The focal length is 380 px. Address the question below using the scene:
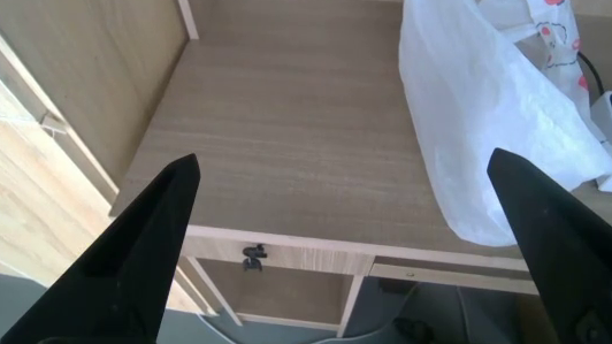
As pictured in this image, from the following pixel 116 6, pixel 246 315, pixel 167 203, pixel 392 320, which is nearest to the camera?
pixel 167 203

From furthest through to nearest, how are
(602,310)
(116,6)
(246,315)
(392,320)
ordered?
(392,320) > (246,315) > (116,6) > (602,310)

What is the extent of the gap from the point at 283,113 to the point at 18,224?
18.66 inches

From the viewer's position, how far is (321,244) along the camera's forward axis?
1.365 feet

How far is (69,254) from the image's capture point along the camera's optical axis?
0.701m

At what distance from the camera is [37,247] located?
0.700m

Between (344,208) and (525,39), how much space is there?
1.020 feet

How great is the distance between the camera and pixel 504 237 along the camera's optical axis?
35.0 centimetres

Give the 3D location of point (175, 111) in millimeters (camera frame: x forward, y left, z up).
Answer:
(512, 176, 81)

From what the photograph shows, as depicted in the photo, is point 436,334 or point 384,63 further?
point 436,334

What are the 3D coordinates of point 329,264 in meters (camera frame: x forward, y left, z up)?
(0.505, -0.030, -0.123)

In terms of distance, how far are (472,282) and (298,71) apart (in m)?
0.382

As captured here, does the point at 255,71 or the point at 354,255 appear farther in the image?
the point at 255,71

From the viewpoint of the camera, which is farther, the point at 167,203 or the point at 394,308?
the point at 394,308

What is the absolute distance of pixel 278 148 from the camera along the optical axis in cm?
47.9

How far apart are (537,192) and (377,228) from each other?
1.049ft

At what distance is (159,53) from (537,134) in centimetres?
47.3

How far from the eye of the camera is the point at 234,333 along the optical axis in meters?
1.000

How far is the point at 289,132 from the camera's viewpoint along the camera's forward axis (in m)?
0.494

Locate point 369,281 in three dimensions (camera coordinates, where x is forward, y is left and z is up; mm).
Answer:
(1085, -179, -314)

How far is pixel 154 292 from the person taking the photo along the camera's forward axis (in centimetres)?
9.5

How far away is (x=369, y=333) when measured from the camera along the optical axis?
1000 millimetres

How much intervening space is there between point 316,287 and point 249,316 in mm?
184
